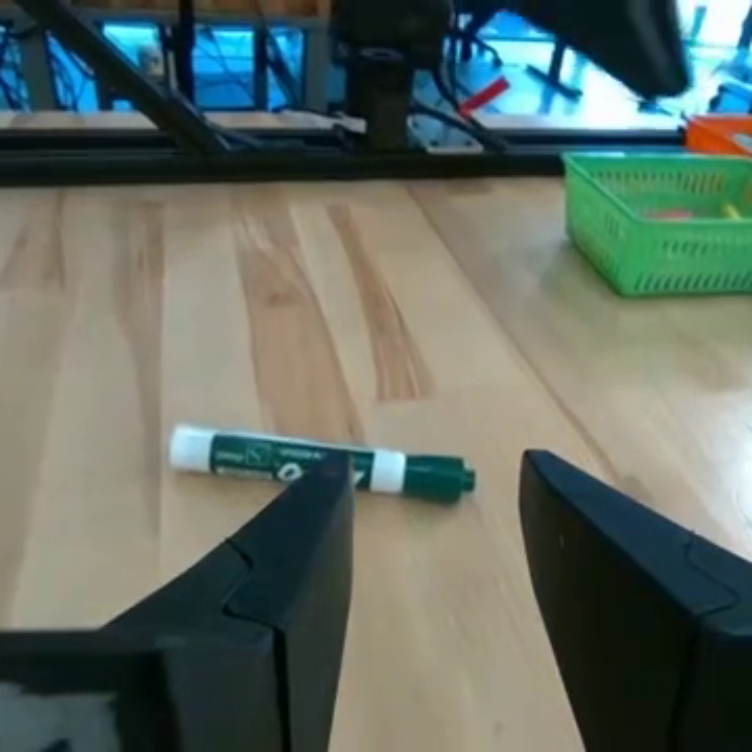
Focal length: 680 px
For the fingertips to be even with the green marker located at 224,452, the arm must advance 144 millimeters.
From the hand's current position, the green marker located at 224,452 is to the left.
